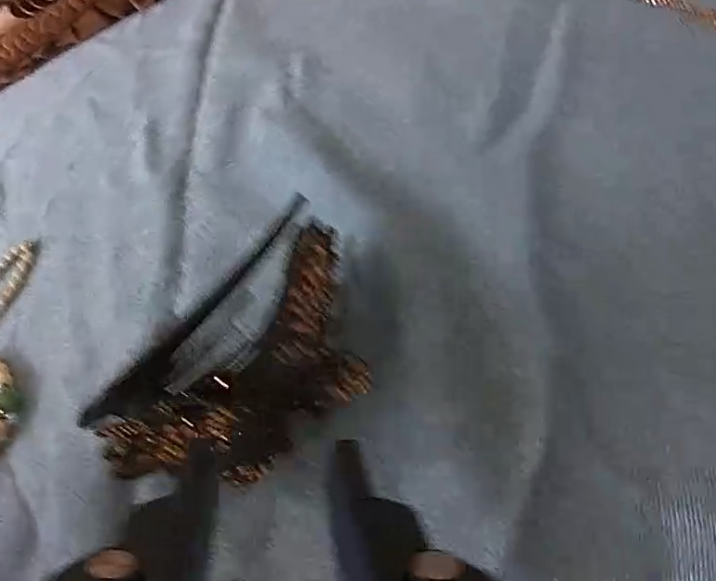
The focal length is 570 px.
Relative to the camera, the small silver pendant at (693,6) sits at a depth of 20.4cm.
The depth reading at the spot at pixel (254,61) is 28.9cm.
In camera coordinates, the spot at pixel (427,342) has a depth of 16.7cm.
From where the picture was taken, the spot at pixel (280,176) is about 23.0cm away.
